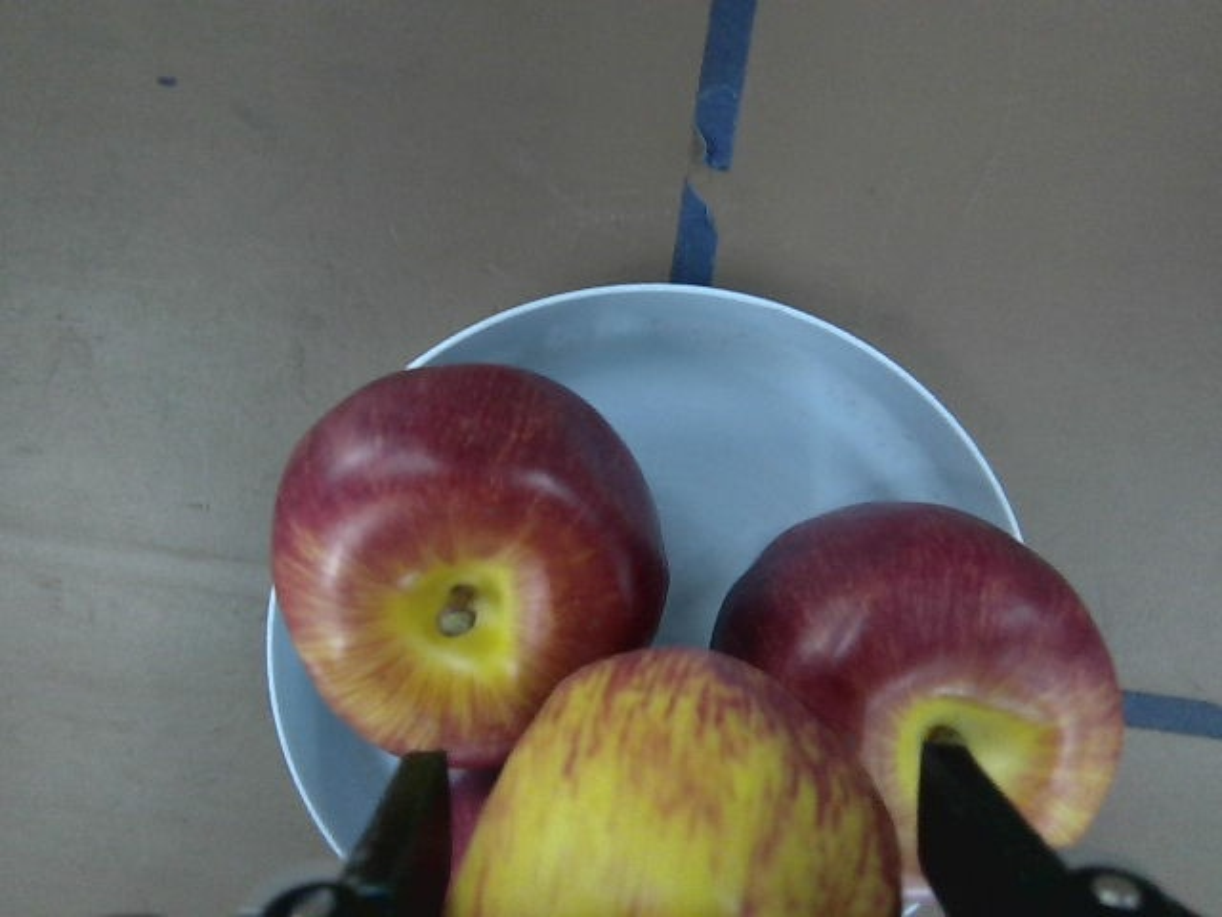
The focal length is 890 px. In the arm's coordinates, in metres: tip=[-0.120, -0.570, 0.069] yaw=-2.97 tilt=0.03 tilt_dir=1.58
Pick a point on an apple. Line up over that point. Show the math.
Apple: pixel (468, 533)
Where the gripper would land: (665, 655)
Gap right in the image ≈ -0.036 m
Gap up in the image ≈ 0.047 m
Image right, in the arm's axes = (cos(yaw), sin(yaw)) = (cos(-2.97), sin(-2.97)) = (-0.985, -0.171)
Image up, in the arm's axes = (-sin(yaw), cos(yaw)) = (0.171, -0.985)
Move = gap right × image right + gap up × image up = -0.036 × (-0.985, -0.171) + 0.047 × (0.171, -0.985) = (0.043, -0.040) m
New position = tip + move = (-0.120, -0.570) + (0.043, -0.040) = (-0.077, -0.610) m
Length of the move = √(0.043² + (-0.040)²) = 0.059 m
Lined up before the move (within 0.02 m)? 0.059 ≥ 0.02, so no
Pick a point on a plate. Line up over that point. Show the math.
Plate: pixel (760, 419)
Where the gripper would land: (665, 655)
Gap right in the image ≈ 0.024 m
Gap up in the image ≈ 0.060 m
Image right, in the arm's axes = (cos(yaw), sin(yaw)) = (cos(-2.97), sin(-2.97)) = (-0.985, -0.171)
Image up, in the arm's axes = (-sin(yaw), cos(yaw)) = (0.171, -0.985)
Move = gap right × image right + gap up × image up = 0.024 × (-0.985, -0.171) + 0.060 × (0.171, -0.985) = (-0.013, -0.063) m
New position = tip + move = (-0.120, -0.570) + (-0.013, -0.063) = (-0.133, -0.633) m
Length of the move = √((-0.013)² + (-0.063)²) = 0.064 m
Lined up before the move (within 0.02 m)? 0.064 ≥ 0.02, so no
